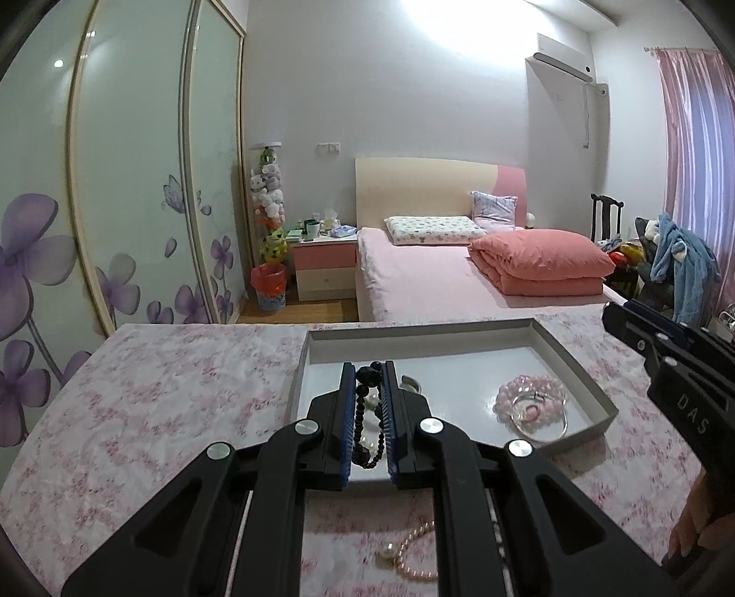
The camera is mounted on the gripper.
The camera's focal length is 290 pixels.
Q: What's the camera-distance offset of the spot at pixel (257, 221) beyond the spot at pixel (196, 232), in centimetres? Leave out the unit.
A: 68
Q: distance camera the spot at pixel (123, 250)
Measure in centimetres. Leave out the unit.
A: 76
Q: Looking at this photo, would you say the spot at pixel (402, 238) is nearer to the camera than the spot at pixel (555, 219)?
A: Yep
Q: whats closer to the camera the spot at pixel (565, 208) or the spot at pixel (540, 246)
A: spot at pixel (540, 246)
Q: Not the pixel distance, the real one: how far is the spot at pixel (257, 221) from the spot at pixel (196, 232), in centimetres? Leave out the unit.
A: 72
